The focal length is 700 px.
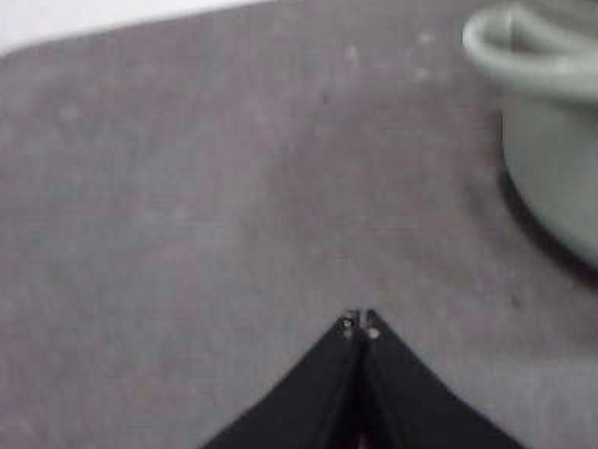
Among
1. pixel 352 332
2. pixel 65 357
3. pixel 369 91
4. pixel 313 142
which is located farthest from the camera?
pixel 369 91

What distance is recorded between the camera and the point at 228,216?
1.360ft

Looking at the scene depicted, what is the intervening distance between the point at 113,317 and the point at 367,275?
12.8 centimetres

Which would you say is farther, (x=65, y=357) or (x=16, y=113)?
(x=16, y=113)

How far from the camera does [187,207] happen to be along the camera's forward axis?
0.432m

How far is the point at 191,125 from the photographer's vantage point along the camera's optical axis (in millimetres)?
524

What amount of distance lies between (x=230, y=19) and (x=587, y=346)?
1.781 ft

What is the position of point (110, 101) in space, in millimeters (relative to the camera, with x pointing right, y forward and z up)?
(-155, 592, 103)

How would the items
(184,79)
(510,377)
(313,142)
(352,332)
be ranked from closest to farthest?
(352,332) < (510,377) < (313,142) < (184,79)

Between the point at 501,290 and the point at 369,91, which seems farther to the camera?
the point at 369,91

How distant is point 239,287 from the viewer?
35.8cm

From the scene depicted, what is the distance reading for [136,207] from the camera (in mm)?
444

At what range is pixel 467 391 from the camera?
0.276 m

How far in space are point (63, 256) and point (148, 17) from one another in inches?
16.63

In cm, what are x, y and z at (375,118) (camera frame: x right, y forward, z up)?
(5.3, 47.9, 7.4)

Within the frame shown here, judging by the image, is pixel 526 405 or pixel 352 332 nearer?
pixel 352 332

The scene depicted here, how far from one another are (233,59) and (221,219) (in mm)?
251

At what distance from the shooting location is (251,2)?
74.9cm

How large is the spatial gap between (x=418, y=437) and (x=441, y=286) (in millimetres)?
248

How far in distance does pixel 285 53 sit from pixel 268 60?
0.018 metres

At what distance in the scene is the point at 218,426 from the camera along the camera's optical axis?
29.0 cm

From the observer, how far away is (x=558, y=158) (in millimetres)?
274

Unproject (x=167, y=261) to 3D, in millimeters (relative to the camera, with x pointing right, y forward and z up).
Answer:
(-71, 390, -20)
